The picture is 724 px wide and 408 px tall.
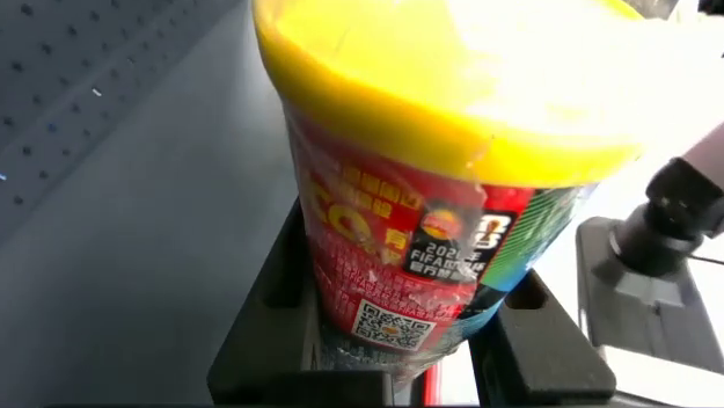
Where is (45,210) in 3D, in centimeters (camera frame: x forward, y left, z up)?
(26.7, 22.6, -0.5)

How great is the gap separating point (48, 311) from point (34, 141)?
4.76 inches

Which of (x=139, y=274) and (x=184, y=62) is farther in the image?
(x=184, y=62)

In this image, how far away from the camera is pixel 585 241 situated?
48.1cm

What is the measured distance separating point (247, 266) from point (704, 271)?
53.8cm

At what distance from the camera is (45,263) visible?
0.242 m

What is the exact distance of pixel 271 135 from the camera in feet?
1.138

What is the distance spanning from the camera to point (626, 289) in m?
0.434

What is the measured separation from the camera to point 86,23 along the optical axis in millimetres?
286

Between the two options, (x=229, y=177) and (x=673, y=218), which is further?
(x=673, y=218)

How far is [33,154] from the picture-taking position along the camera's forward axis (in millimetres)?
263

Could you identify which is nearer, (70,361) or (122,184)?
(70,361)

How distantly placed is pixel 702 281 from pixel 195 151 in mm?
579

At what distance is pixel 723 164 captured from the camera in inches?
14.41

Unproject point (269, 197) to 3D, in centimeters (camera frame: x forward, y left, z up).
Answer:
(30.0, 7.4, 0.5)

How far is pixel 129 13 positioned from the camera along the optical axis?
1.069ft

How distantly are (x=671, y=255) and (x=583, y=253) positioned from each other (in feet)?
0.277
